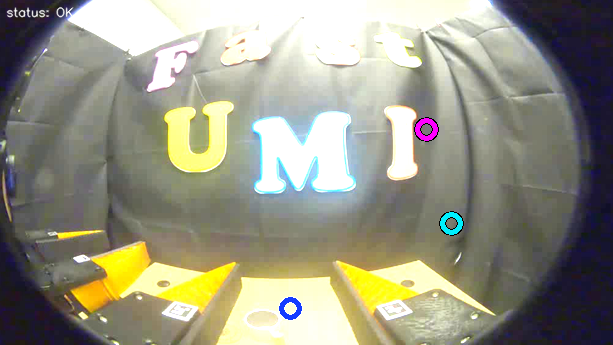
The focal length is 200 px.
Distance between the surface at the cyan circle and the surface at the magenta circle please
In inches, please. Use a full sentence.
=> In the real scene, the surface at the cyan circle and the surface at the magenta circle are separated by 19.4 in, point to point.
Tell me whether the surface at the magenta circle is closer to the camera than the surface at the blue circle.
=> nope
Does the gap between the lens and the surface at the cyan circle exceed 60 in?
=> nope
